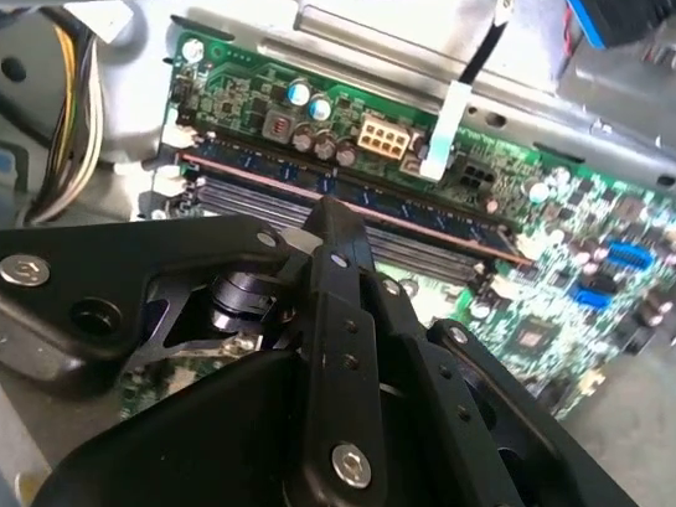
**Need depth of point 86,433 from the camera.**
That's 6.3 centimetres.

**Estimate the distance between the camera and point 316,4.**
That's 18.8 centimetres.

**Does the camera see point 667,161 from a shorter distance than point 228,451? Reply YES or NO.**
NO

